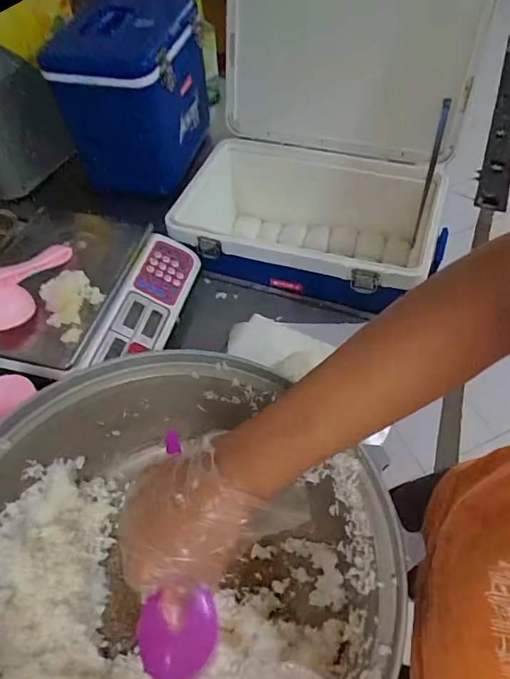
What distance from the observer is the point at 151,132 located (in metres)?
0.938

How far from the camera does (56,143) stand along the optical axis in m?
0.952

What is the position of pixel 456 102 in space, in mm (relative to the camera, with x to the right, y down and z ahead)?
(376, -439, 874)

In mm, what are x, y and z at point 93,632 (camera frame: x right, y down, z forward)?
(-194, 353, 550)

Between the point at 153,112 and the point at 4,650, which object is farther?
the point at 153,112

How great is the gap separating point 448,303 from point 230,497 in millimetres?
209

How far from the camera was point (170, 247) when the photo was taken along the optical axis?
86.1 cm

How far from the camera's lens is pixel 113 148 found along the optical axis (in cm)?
95.9

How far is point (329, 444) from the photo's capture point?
0.343 meters

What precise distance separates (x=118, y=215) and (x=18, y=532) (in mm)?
758

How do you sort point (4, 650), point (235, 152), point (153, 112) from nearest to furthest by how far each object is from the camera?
1. point (4, 650)
2. point (153, 112)
3. point (235, 152)

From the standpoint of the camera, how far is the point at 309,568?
58.0cm

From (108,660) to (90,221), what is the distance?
687mm

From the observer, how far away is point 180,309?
83.2cm

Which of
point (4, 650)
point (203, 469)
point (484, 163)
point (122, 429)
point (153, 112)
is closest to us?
point (203, 469)

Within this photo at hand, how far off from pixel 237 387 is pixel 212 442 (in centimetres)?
22.3

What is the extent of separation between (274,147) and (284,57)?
0.211 meters

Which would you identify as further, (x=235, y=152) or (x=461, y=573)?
(x=235, y=152)

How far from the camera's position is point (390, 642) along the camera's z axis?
39.7cm

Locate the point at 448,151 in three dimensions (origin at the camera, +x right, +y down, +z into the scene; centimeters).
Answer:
(37.2, -36.0, 89.8)

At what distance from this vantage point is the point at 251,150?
40.61 inches

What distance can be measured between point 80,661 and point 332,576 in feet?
1.002

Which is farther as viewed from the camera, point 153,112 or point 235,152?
point 235,152
